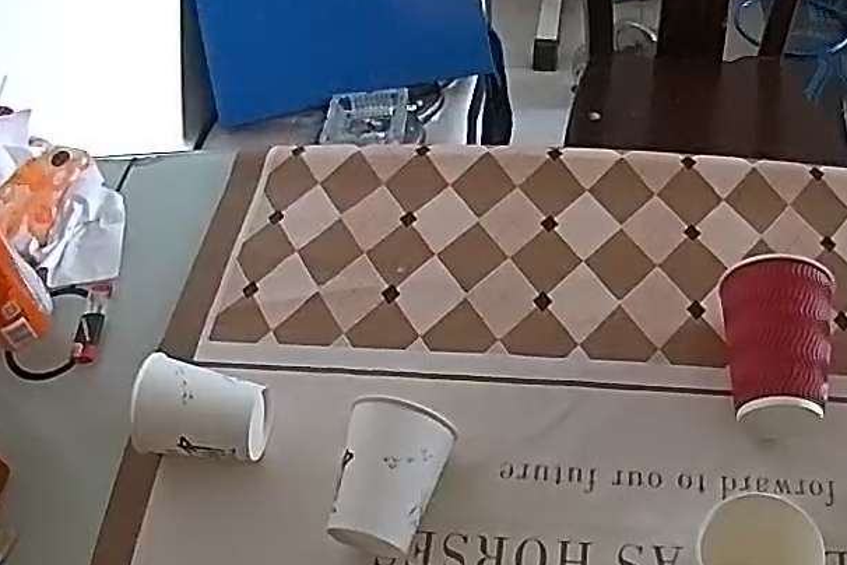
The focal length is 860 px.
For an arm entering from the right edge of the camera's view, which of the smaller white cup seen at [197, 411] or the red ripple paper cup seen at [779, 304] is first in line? the red ripple paper cup
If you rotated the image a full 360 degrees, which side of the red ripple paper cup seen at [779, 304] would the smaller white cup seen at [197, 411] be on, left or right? left
